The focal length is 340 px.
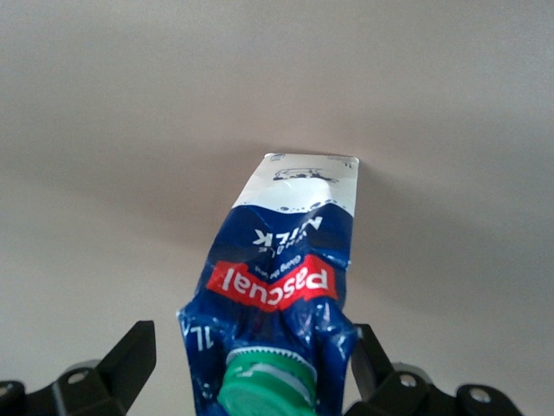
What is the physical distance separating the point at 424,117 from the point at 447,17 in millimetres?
62

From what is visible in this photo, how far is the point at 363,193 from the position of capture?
0.889ft

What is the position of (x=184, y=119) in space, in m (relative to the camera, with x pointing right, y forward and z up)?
(-0.076, 0.270, 0.073)

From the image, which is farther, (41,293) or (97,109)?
(41,293)

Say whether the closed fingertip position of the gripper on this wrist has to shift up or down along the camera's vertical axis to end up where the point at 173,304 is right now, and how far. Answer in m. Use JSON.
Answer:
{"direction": "down", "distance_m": 0.044}

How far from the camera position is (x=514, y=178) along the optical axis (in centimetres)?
24.5

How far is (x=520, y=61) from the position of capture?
214mm

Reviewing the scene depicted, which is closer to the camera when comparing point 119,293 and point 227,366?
point 227,366

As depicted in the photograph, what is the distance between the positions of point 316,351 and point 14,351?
534 mm

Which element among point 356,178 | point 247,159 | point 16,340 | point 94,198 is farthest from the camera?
point 16,340

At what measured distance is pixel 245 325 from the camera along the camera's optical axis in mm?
110

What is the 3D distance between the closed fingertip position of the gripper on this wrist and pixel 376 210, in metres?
0.155

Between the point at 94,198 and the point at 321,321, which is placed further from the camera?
the point at 94,198

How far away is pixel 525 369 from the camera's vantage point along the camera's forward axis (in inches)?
12.53

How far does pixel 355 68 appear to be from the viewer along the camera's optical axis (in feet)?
0.761

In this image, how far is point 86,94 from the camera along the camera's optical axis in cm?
27.5

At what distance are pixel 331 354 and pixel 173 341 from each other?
33.6 cm

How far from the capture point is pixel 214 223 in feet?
1.011

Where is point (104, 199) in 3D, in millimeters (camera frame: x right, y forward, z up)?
(-167, 318, 9)

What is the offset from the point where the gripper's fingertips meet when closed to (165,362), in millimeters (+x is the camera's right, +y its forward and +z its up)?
(-129, 245, -129)

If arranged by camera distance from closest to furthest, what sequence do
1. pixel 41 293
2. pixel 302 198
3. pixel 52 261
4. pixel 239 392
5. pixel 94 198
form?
pixel 239 392 < pixel 302 198 < pixel 94 198 < pixel 52 261 < pixel 41 293

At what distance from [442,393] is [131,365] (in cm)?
10.9

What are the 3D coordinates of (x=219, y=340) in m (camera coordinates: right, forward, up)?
(-0.019, 0.108, -0.042)

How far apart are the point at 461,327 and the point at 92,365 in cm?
31.0

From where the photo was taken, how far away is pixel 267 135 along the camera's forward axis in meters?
0.264

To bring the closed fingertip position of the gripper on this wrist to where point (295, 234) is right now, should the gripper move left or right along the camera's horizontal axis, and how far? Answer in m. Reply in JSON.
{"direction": "right", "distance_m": 0.018}

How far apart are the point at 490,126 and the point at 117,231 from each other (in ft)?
1.100
